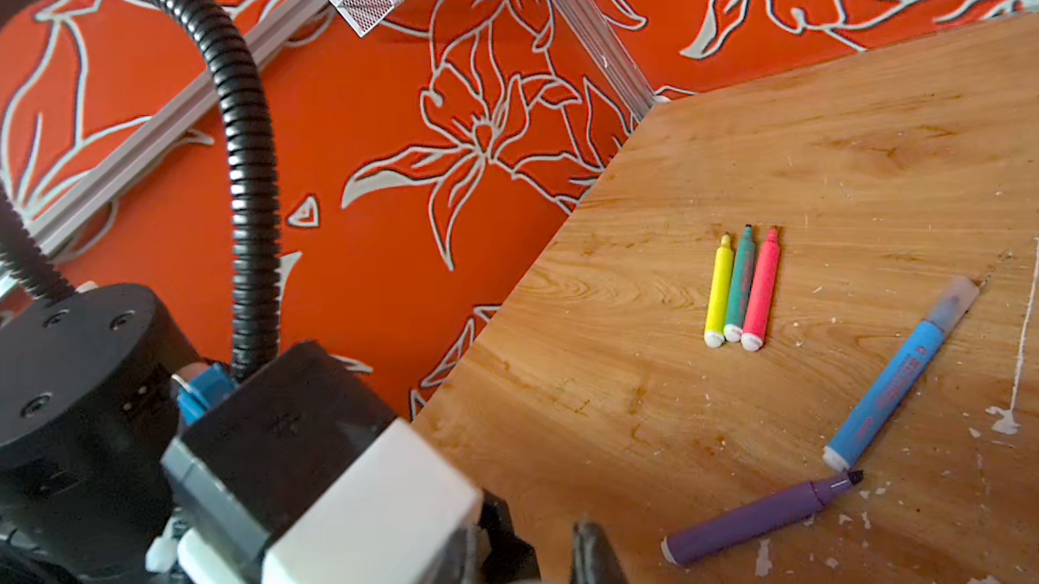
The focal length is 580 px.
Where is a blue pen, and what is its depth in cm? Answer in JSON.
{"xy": [882, 401], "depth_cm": 32.9}
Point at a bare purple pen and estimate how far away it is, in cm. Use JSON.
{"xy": [801, 501], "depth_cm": 32.3}
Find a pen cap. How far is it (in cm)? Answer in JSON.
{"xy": [962, 293], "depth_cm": 34.5}
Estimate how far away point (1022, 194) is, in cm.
37.3
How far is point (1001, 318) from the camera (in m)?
0.328
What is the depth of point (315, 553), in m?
0.087
